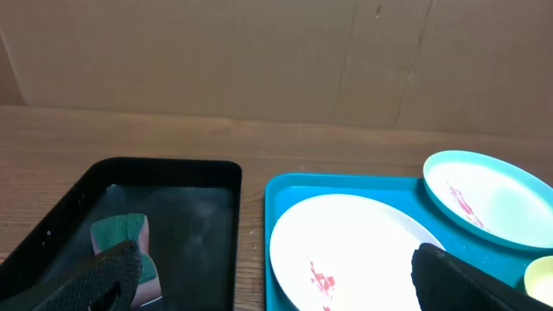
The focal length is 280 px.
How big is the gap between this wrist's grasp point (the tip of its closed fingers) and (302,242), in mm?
219

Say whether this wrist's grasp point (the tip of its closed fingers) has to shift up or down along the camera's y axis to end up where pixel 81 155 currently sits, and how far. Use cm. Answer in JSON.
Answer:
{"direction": "up", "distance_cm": 3.4}

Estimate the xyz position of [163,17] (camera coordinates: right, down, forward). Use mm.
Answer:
(-214, -259, 520)

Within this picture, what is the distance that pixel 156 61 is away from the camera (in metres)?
0.558

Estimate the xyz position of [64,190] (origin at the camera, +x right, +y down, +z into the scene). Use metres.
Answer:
(-0.279, 0.045, 0.362)

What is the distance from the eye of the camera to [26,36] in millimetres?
528

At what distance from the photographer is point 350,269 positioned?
287 mm

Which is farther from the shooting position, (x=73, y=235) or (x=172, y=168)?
(x=172, y=168)

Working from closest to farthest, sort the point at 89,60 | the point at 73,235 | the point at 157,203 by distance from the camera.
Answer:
1. the point at 73,235
2. the point at 157,203
3. the point at 89,60

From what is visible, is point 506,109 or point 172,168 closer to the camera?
point 172,168

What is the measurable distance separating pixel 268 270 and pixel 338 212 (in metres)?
0.122

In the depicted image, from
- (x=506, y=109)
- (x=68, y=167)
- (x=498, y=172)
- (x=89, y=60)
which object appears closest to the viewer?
(x=68, y=167)

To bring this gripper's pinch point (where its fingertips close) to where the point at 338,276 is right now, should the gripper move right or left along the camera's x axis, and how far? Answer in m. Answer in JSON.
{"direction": "right", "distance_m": 0.061}

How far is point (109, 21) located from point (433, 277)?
0.637m

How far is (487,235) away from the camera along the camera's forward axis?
32.7cm

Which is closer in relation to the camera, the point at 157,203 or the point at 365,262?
the point at 365,262

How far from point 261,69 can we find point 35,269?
465 millimetres

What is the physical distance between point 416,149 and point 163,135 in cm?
49.0

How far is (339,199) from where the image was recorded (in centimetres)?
35.4

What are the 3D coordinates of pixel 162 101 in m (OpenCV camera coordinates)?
(-0.247, -0.117, 0.598)

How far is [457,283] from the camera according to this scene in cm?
7.3

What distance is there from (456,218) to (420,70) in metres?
0.357

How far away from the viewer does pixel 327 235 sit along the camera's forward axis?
0.320 m

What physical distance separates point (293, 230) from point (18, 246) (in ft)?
0.808

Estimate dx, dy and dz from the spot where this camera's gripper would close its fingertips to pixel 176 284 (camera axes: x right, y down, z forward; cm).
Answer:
(-9.3, 8.5, 16.3)

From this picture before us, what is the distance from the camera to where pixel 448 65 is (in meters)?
0.581

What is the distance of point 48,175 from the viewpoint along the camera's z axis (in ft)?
1.268
